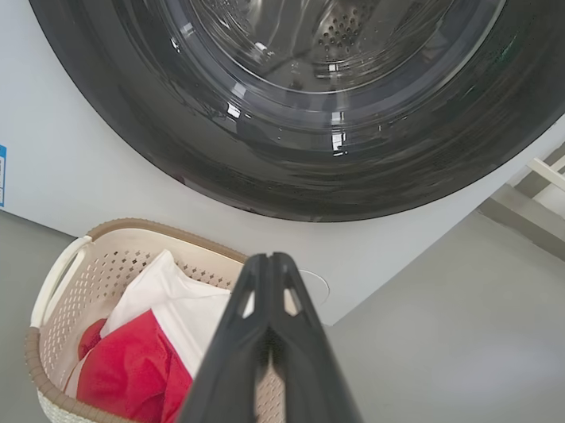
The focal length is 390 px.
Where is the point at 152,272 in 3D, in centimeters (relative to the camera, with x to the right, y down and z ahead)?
(-15.9, 7.5, 47.2)

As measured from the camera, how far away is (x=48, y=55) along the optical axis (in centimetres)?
36.4

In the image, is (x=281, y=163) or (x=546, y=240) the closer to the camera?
(x=281, y=163)

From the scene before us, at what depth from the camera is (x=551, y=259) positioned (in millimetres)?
1443

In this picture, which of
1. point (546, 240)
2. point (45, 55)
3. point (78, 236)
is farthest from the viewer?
point (546, 240)

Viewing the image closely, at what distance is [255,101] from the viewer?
0.41m

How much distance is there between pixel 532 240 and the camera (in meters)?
1.42

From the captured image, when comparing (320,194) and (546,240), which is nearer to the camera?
(320,194)

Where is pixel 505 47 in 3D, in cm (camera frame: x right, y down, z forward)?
(20.8, -15.3, 35.8)

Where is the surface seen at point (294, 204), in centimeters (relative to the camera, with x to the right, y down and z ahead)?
(1.4, -0.8, 43.9)

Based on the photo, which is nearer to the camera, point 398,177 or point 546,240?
point 398,177

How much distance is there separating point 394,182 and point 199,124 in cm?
21.9

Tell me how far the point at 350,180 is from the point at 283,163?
0.253 ft

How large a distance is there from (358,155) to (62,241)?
1.316 feet

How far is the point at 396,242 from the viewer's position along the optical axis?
1.612 feet

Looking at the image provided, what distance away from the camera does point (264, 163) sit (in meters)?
0.43

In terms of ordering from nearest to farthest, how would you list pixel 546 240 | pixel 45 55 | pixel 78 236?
pixel 45 55
pixel 78 236
pixel 546 240

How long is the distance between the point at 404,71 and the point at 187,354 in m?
0.37

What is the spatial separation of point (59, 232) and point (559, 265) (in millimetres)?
1667

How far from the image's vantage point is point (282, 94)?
1.371 ft

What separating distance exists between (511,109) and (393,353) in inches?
21.79

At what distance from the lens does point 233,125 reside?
414 millimetres

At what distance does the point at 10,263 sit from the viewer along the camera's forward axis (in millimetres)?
461
